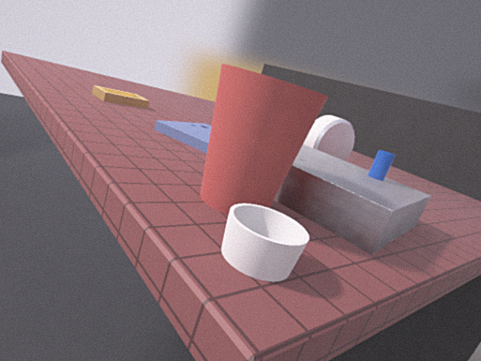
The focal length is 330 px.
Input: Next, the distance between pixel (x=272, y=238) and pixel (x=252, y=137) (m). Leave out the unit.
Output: 0.067
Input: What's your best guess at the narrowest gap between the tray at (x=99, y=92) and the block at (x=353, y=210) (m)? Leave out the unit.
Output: 0.262
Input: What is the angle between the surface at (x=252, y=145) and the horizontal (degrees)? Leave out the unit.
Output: 83
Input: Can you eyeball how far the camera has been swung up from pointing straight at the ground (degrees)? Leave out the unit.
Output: 74
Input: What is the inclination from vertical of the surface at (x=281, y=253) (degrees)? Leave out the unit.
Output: 5
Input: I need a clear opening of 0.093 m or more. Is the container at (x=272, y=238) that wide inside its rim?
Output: no
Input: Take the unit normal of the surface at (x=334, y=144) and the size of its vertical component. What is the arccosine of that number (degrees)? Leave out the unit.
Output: 90
